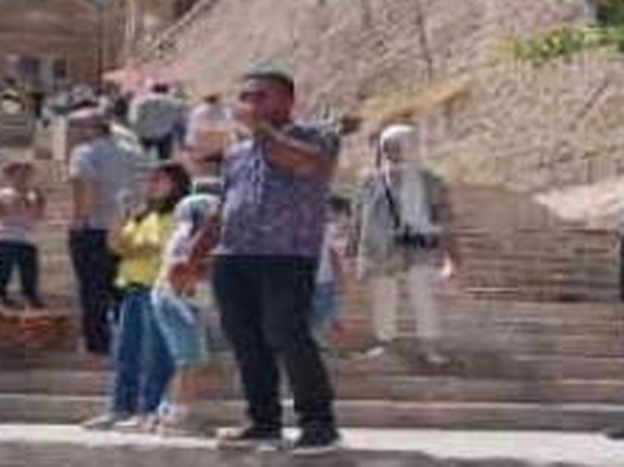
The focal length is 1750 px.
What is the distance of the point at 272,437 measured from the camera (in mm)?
6128

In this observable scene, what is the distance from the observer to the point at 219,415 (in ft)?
25.8

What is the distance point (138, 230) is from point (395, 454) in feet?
8.50

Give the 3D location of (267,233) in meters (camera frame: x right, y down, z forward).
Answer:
(-0.15, 0.00, 5.92)

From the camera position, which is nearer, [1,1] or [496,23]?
[496,23]

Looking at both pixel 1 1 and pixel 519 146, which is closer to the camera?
pixel 519 146

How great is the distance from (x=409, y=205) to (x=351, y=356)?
2.79ft

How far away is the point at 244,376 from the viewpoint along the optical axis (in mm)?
6153

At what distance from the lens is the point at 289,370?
5995 mm

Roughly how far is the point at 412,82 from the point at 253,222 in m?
20.6

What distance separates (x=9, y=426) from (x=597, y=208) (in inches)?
435

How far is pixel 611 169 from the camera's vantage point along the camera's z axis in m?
19.1

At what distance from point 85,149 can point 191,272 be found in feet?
10.2

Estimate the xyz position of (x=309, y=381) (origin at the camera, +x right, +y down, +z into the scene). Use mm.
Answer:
(-10, 505, 5957)

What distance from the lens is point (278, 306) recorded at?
5913 mm

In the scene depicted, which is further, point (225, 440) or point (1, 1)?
point (1, 1)

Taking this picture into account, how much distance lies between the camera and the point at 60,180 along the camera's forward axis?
1681cm

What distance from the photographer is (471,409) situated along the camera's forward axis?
8260 mm

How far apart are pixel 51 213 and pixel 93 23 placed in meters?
38.0

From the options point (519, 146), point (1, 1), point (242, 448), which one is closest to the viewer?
point (242, 448)

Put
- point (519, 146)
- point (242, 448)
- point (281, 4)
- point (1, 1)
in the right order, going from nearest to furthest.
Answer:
point (242, 448)
point (519, 146)
point (281, 4)
point (1, 1)

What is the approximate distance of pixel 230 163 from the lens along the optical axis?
615 centimetres

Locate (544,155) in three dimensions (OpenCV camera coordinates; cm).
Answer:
(276, -93, 2098)
